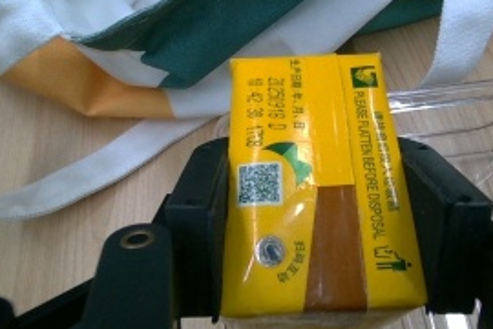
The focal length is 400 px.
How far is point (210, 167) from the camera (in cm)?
8.2
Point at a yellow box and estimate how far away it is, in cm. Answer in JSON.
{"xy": [322, 256], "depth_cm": 7.3}
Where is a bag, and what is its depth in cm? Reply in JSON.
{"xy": [112, 8], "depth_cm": 19.1}
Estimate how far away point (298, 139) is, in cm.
8.5
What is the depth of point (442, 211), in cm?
6.8
